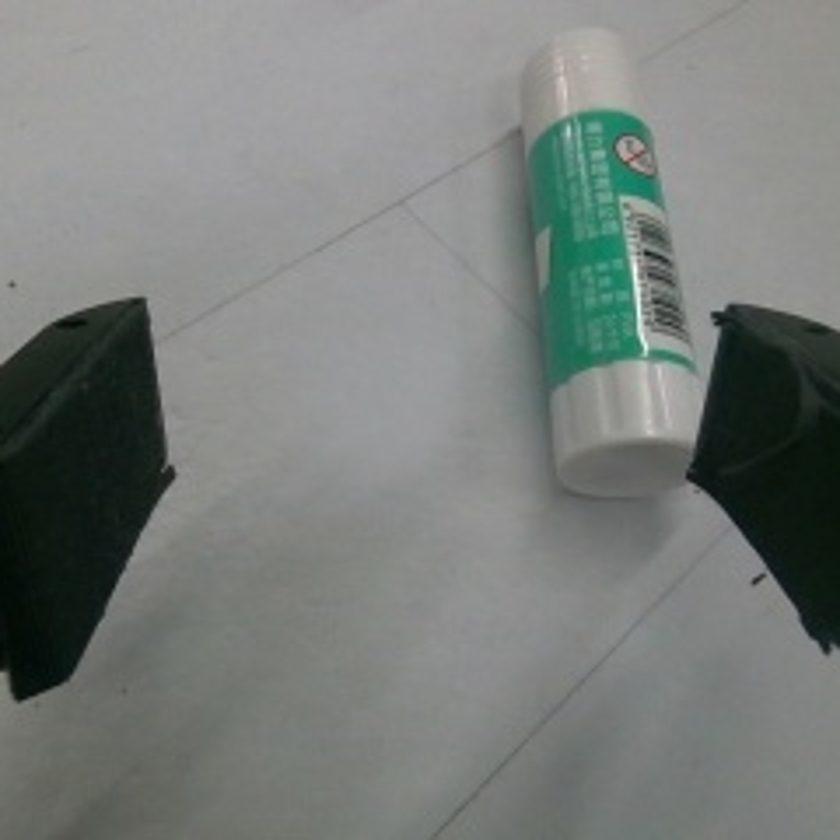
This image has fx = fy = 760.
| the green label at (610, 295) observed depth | 0.128 meters |
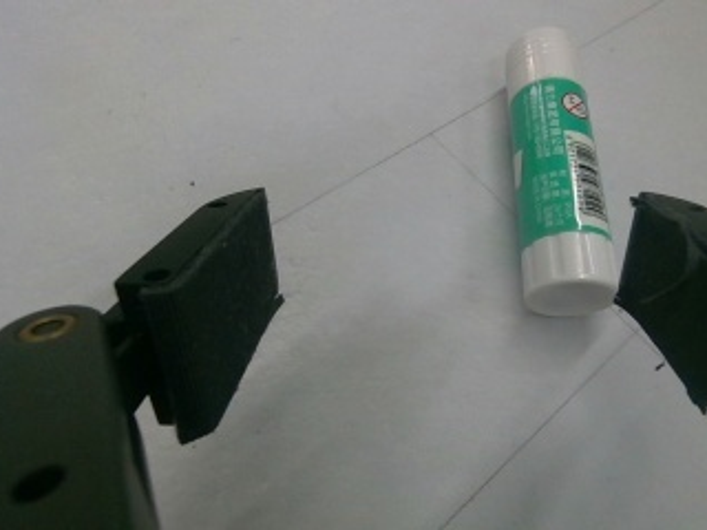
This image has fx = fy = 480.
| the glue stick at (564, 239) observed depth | 0.124 meters |
